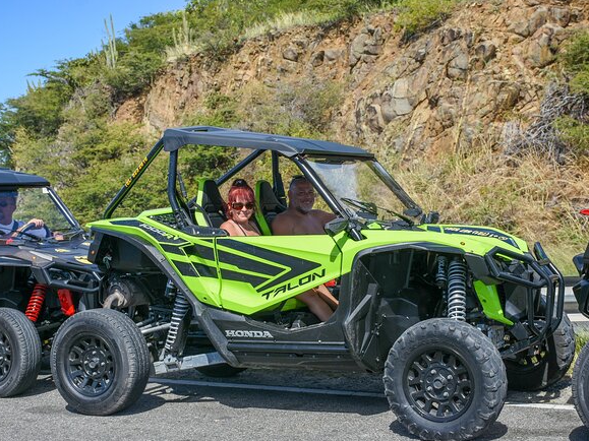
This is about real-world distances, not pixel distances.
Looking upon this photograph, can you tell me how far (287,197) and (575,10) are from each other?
468 inches

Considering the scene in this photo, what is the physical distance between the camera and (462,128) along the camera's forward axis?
17.6 meters

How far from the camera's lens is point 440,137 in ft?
59.1

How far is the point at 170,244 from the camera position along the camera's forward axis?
6609 mm

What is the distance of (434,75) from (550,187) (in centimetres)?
465

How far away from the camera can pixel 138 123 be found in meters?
30.1

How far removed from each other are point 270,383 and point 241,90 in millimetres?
18349

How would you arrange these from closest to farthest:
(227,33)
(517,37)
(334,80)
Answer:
1. (517,37)
2. (334,80)
3. (227,33)

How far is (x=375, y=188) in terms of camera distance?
22.6ft

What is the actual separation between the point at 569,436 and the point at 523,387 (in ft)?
4.26

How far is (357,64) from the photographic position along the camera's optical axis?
22353 mm

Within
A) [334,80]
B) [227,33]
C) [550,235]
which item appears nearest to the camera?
[550,235]

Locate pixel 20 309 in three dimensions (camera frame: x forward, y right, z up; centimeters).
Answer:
(808, -256, -83)

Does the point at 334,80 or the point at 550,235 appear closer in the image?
the point at 550,235

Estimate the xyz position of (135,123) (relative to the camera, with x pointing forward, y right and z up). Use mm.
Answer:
(30586, -5620, 3441)

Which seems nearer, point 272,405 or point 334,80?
point 272,405

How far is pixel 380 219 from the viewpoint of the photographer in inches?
258

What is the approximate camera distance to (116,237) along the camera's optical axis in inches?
278

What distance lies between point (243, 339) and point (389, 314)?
110 centimetres

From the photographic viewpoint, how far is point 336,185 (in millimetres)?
6399

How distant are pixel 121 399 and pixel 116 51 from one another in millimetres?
29976

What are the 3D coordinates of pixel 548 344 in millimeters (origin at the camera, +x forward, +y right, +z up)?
(6521, 1921, -941)
